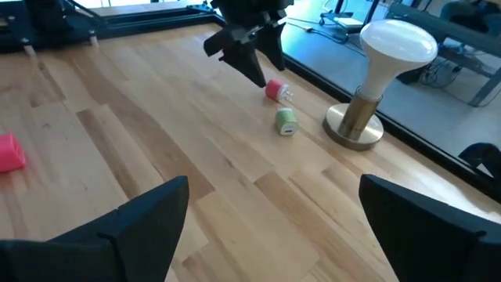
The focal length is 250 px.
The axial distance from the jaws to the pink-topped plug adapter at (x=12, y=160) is 16.1 centimeters.
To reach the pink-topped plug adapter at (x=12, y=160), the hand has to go left.
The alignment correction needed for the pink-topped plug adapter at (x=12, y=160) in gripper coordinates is 28.6 centimeters to the left and 6.5 centimeters down.
